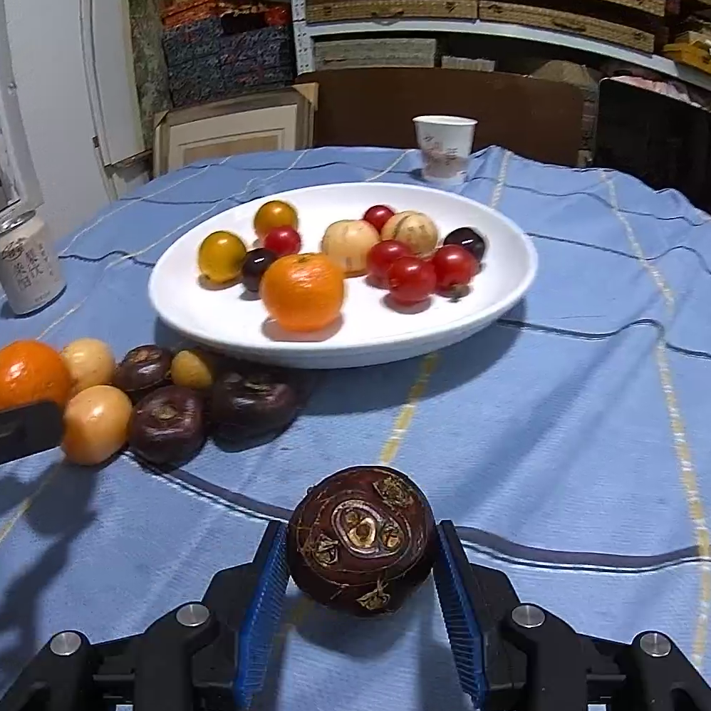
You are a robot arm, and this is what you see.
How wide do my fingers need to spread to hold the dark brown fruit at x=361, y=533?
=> 3.8 centimetres
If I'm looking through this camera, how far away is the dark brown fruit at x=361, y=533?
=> 10.5 centimetres
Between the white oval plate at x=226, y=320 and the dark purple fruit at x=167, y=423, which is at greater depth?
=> The white oval plate
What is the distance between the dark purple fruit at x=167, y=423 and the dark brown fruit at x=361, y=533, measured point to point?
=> 12.4 centimetres
